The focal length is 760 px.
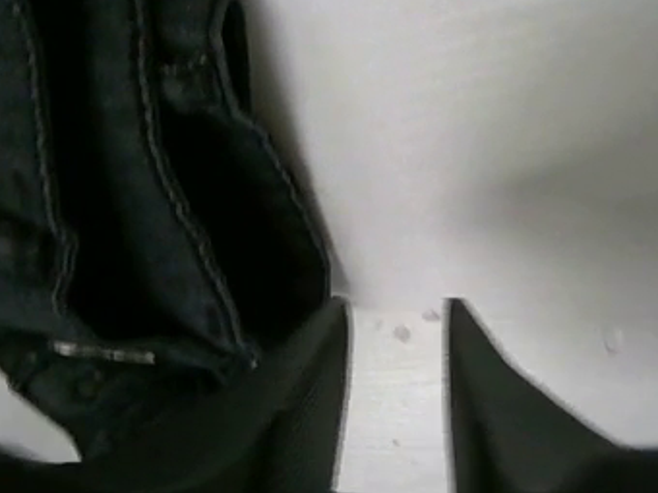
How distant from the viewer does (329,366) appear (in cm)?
12.8

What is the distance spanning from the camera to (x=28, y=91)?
159 mm

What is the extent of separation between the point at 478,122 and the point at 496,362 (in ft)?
0.222

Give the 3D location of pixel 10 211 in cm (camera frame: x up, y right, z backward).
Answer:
(0.8, -7.1, -18.0)

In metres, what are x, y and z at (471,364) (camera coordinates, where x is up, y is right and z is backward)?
(-0.017, 0.020, -0.106)

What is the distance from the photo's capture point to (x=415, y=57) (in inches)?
6.08

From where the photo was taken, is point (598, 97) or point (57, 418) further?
point (57, 418)

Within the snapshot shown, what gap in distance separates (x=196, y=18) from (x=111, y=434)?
5.56 inches

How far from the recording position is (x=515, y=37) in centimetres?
14.1

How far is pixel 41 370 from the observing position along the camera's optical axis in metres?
0.248

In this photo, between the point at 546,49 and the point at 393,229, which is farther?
the point at 393,229

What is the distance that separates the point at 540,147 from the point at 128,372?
0.144 metres

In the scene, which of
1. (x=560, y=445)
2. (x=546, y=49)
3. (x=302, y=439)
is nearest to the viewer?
(x=560, y=445)

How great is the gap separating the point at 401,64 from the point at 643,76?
49 millimetres

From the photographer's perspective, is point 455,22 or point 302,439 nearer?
point 302,439

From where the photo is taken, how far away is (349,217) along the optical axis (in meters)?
0.199

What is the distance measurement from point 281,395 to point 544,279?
0.107 metres

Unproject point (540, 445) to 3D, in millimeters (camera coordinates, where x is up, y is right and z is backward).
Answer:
(-20, 22, -76)

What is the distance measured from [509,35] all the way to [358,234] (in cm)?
7.6

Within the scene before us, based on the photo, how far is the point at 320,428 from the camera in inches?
4.69

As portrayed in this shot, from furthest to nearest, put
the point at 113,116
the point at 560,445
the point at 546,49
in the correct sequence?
1. the point at 113,116
2. the point at 546,49
3. the point at 560,445

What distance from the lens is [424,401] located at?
0.247 metres

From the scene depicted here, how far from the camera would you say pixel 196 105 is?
0.165m
